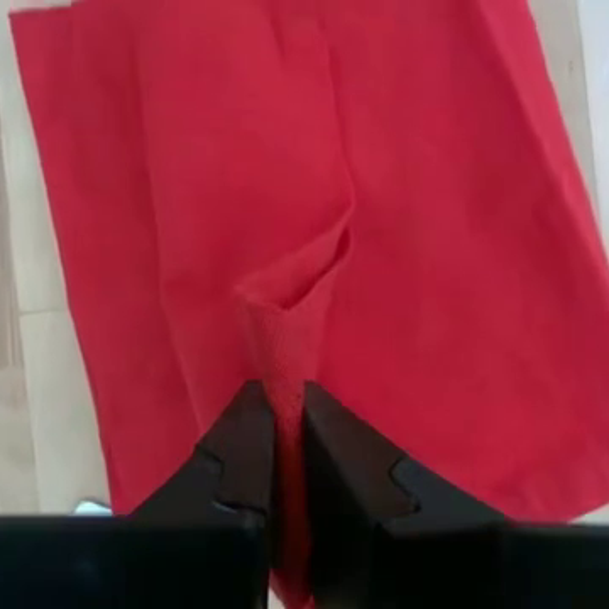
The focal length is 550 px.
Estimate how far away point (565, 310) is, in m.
0.211
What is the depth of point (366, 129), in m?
0.213
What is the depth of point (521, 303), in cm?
21.1
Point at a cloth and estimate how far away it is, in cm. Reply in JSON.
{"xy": [325, 225], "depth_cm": 20.9}
